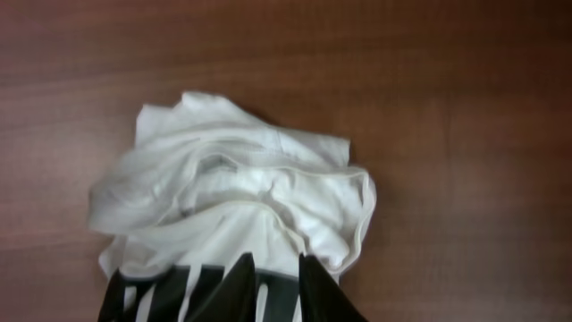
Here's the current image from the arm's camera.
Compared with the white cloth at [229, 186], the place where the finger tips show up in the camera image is lower.
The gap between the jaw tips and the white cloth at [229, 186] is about 0.122 m.
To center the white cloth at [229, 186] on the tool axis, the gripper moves 0.039 m left and 0.033 m down.
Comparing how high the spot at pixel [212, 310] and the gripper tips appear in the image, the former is lower.
